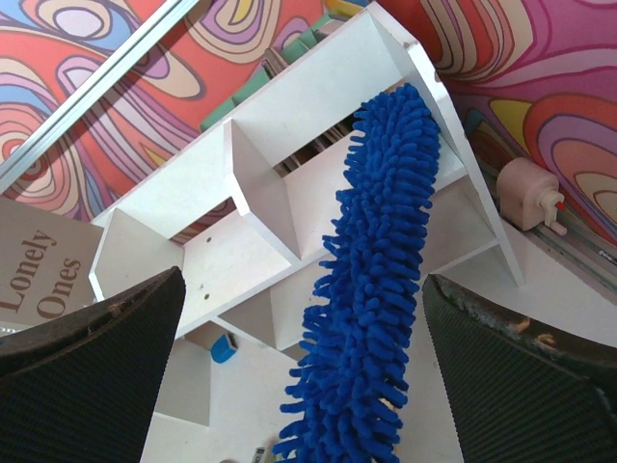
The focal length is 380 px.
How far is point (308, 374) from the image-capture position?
28.3cm

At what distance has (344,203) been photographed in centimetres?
36.9

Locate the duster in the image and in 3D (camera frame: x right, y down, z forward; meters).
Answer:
(376,289), at (0.053, 0.041, 0.292)

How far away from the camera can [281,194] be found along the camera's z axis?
0.45 meters

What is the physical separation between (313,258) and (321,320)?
3.94 inches

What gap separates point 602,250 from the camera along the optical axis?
51.0 centimetres

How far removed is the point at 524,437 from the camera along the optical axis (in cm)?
8.1

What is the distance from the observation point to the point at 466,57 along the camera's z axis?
0.48 metres

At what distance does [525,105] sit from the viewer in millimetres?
440

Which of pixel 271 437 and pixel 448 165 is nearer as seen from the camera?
pixel 448 165

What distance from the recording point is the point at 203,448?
2.138ft

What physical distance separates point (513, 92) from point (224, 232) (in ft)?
1.29

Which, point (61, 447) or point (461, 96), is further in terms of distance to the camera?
point (461, 96)

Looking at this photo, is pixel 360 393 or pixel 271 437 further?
pixel 271 437

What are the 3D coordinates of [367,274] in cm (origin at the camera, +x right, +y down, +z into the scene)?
(4.8, 3.1, 30.2)

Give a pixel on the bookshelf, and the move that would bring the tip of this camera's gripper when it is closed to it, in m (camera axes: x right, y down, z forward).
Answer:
[271, 193], offset (-0.038, -0.063, 0.268)

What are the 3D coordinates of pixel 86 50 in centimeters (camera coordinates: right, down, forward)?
(-36.0, -30.1, 61.5)

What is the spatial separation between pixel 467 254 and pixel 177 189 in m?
0.35
